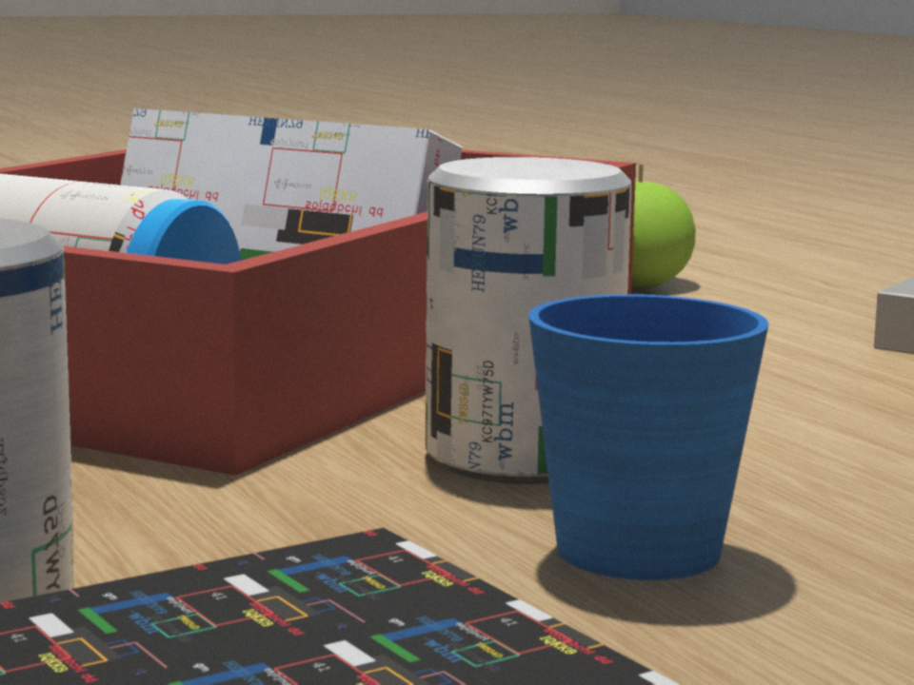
Of the cup at x=644, y=427 and the can at x=489, y=289, the more remote from the camera is the can.
Of the spot at x=643, y=262 and the spot at x=107, y=402, the more remote from the camera is the spot at x=643, y=262.
Of the spot at x=845, y=229 and the spot at x=483, y=401, the more remote from the camera is the spot at x=845, y=229.
Of the spot at x=371, y=233 and the spot at x=485, y=236, the more remote from the camera is the spot at x=371, y=233.
The spot at x=212, y=355 has a depth from the camera of 64 centimeters.
